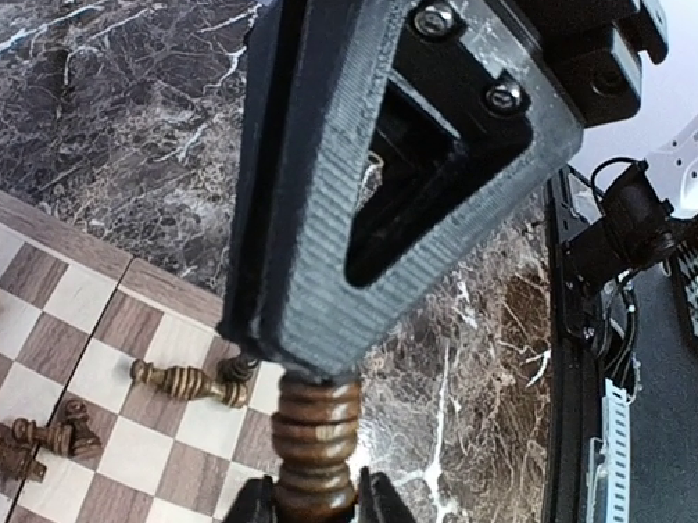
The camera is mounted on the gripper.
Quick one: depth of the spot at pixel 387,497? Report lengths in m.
0.081m
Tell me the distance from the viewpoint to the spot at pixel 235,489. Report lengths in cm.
21.1cm
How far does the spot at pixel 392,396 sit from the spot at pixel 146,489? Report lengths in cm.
17.1cm
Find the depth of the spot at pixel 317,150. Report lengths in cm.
7.0cm
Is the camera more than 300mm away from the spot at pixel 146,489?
No
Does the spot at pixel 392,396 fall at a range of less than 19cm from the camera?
No
